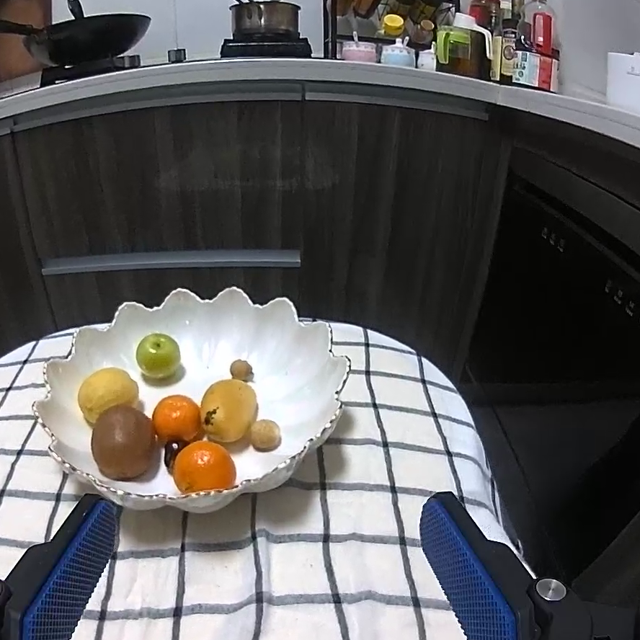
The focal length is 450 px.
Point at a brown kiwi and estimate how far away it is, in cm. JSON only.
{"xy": [124, 442], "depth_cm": 35.0}
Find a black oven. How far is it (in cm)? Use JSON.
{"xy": [614, 341], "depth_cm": 45.3}
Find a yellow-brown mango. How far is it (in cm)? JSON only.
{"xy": [230, 409], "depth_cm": 38.1}
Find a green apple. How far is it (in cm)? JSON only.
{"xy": [158, 355], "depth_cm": 45.0}
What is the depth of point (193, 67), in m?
0.640
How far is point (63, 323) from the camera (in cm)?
100.8
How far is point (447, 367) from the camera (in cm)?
104.4
